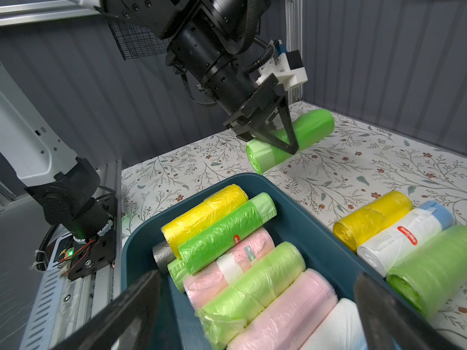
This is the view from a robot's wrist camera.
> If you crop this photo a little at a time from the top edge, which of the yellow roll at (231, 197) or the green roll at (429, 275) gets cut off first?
the yellow roll
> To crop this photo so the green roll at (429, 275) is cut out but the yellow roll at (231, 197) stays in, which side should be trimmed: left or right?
right
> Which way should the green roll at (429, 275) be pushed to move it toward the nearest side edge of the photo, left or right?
right
